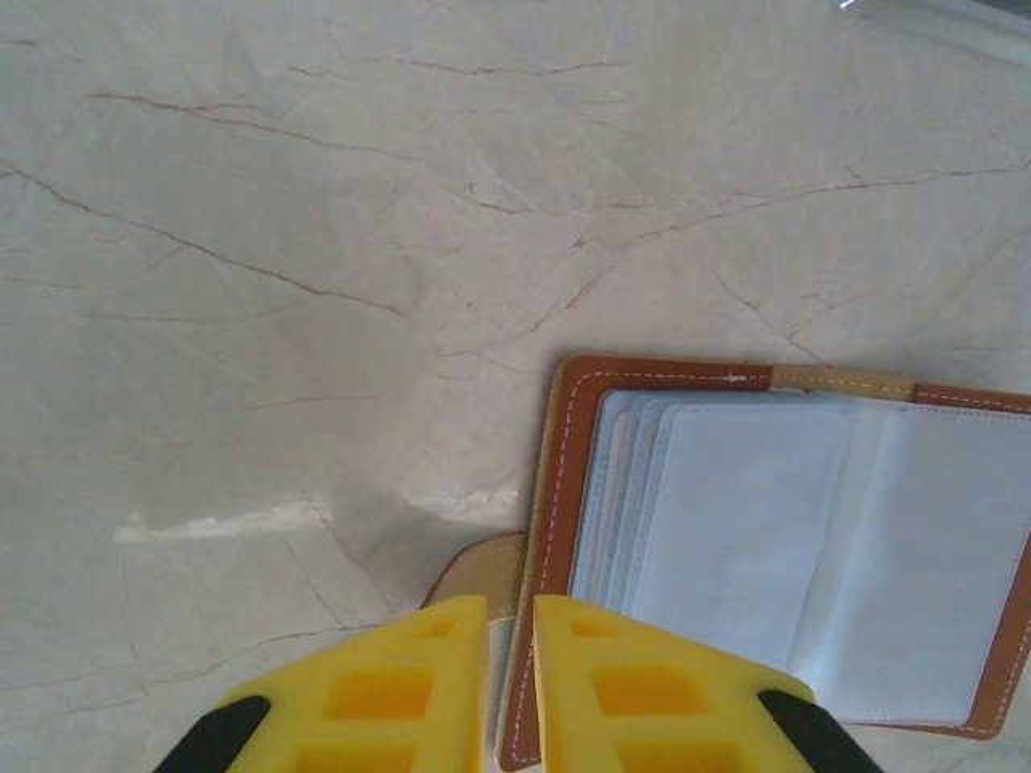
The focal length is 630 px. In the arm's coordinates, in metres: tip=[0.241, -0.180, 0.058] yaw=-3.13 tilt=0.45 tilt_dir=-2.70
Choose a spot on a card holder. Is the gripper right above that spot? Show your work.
Card holder: at (774, 564)
Spot straight below the gripper: (426, 510)
Offset right in the image ≈ 0.082 m
Offset up in the image ≈ -0.024 m
Image right, in the arm's axes = (cos(yaw), sin(yaw)) = (cos(-3.13), sin(-3.13)) = (-1.000, -0.012)
Image up, in the arm's axes = (-sin(yaw), cos(yaw)) = (0.012, -1.000)
Move = offset right · image right + offset up · image up = 0.082 · (-1.000, -0.012) + (-0.024) · (0.012, -1.000) = (-0.082, 0.023) m
Target = tip + move = (0.241, -0.180) + (-0.082, 0.023) = (0.159, -0.157) m
Distance to move = √((-0.082)² + 0.023²) = 0.085 m
Lined up (within 0.02 m)? 0.085 ≥ 0.02, so no
